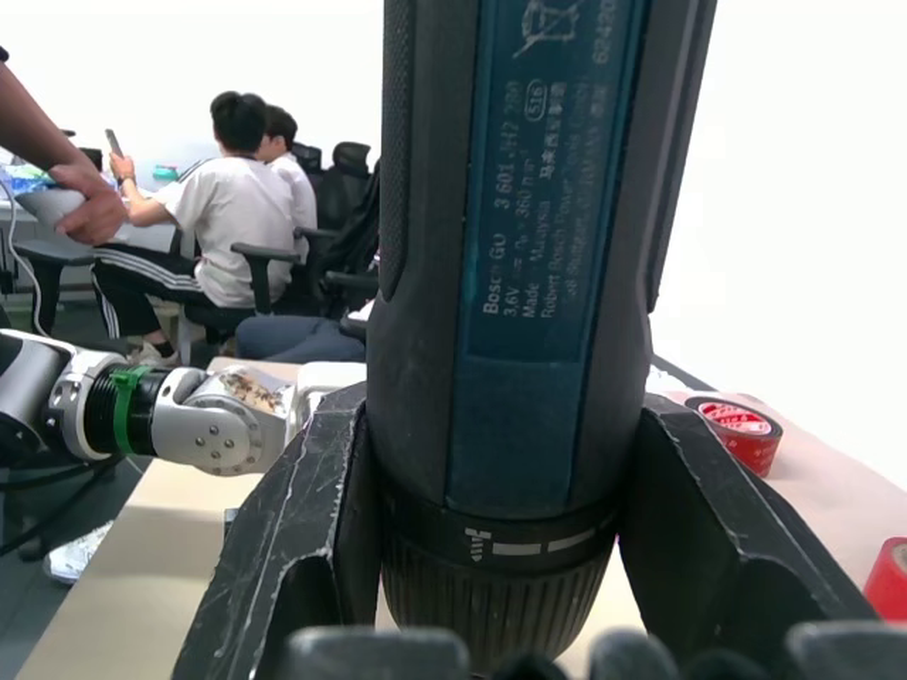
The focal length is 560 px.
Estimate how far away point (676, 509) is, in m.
0.07
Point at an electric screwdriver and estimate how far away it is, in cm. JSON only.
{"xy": [536, 133], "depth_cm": 5.6}
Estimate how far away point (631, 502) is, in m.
0.08
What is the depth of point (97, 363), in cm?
33.2
